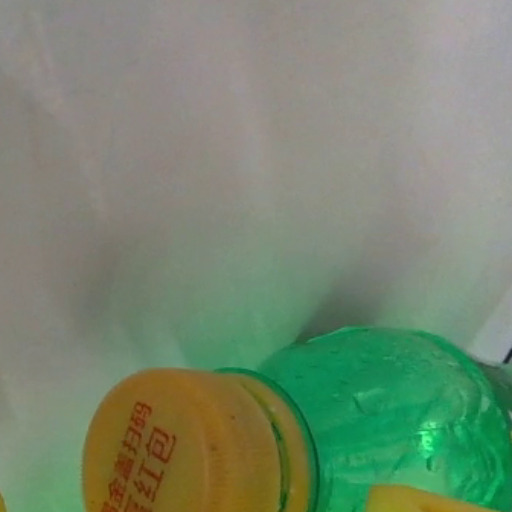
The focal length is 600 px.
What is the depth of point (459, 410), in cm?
10.6
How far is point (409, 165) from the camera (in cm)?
13.4
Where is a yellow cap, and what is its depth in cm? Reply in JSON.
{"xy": [195, 454], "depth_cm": 7.4}
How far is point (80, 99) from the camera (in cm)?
8.4
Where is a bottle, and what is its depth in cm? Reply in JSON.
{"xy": [232, 473], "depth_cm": 7.3}
